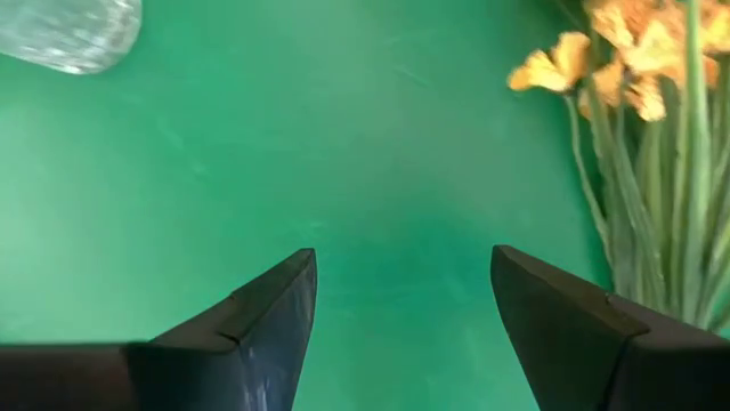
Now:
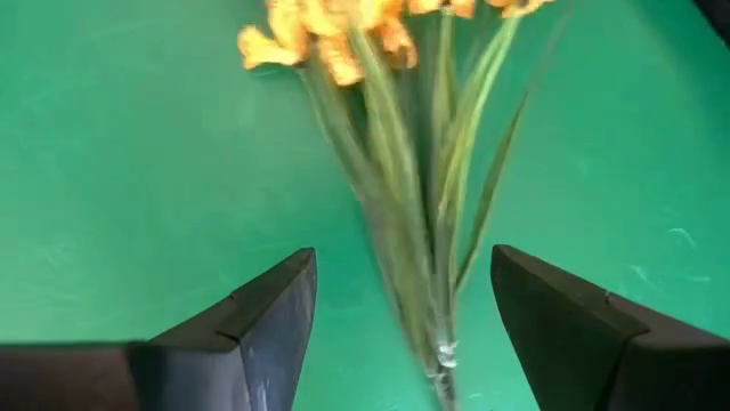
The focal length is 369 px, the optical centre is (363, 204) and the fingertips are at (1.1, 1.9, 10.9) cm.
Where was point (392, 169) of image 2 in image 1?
[666, 208]
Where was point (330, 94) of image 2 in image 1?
[603, 124]
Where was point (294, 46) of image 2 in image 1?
[571, 75]
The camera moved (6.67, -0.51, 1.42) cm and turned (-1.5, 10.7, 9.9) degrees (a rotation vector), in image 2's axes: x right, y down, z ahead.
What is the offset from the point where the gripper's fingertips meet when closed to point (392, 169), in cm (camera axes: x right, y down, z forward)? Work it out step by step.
Match in image 1: (666, 208)
Lens distortion: small
Without the rotation = (666, 208) rotated by (1.5, -10.7, -9.9) degrees = (562, 158)
Parallax in x = 562 - 392 = 170 px
Pixels from centre = 562 - 363 = 199 px
Depth = (focal length · move right - pixels from centre · move ahead) / parallax = (369 · 6.67 - 199 · 1.42) / 170 = (2461.23 - 282.58) / 170 = 2178.65 / 170 = 12.8 cm
Right of the camera = (x - centre x) · depth / focal length = (392 - 363) · 12.8 / 369 = 1.0 cm
Down from the camera = (y - centre y) · depth / focal length = (169 - 204) · 12.8 / 369 = -1.2 cm
Offset = (right, down, depth) - fingertips = (1.0, -1.2, 12.8) - (1.1, 1.9, 10.9) = (-0.1, -3.1, 1.9) cm
Between the fingers? no
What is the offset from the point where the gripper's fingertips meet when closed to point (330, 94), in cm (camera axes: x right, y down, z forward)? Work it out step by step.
Match in image 1: (603, 124)
Lens distortion: small
Without the rotation = (603, 124) rotated by (1.5, -10.7, -9.9) degrees = (500, 90)
Parallax in x = 500 - 330 = 170 px
Pixels from centre = 500 - 363 = 137 px
Depth = (focal length · move right - pixels from centre · move ahead) / parallax = (369 · 6.67 - 137 · 1.42) / 170 = (2461.23 - 194.54) / 170 = 2266.69 / 170 = 13.3 cm
Right of the camera = (x - centre x) · depth / focal length = (330 - 363) · 13.3 / 369 = -1.2 cm
Down from the camera = (y - centre y) · depth / focal length = (94 - 204) · 13.3 / 369 = -4.0 cm
Offset = (right, down, depth) - fingertips = (-1.2, -4.0, 13.3) - (1.1, 1.9, 10.9) = (-2.3, -5.9, 2.4) cm
Between the fingers? no
